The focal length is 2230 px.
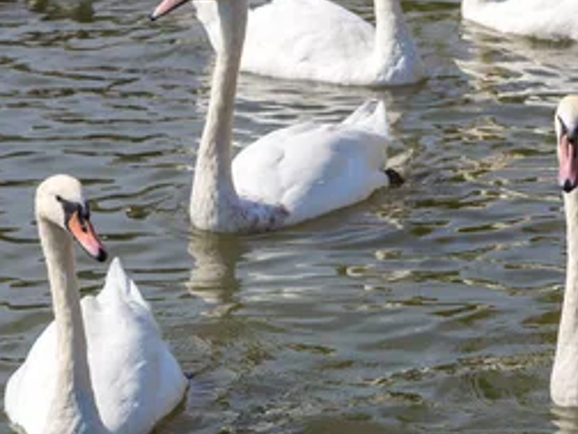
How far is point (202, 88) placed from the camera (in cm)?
1298

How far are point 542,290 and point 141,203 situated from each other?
7.55 feet

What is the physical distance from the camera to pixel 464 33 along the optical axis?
46.3 ft

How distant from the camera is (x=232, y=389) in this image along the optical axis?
28.5 ft

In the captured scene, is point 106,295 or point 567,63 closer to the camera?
point 106,295

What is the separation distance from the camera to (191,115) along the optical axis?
40.8ft

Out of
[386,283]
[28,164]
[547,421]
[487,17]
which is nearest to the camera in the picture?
[547,421]

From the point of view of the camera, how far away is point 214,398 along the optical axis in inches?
338

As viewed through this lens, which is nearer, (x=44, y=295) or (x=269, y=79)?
(x=44, y=295)

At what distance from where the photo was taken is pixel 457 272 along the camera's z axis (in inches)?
387

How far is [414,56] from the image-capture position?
12787 mm

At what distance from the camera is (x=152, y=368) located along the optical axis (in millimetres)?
8326

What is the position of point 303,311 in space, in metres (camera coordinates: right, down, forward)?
(0.06, 0.40, 9.45)

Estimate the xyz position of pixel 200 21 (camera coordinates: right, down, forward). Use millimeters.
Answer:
(-570, -1257, 14342)

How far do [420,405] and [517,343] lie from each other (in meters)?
0.75

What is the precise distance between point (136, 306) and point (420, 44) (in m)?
5.71

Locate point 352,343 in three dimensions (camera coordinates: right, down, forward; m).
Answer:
(0.26, 0.51, 9.06)

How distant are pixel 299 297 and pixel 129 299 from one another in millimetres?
1162

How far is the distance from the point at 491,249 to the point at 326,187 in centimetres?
92

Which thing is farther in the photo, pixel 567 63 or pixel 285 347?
pixel 567 63

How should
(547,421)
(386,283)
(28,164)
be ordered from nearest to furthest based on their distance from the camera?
(547,421), (386,283), (28,164)

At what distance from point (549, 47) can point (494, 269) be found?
419 centimetres

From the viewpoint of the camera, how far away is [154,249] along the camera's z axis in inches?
408
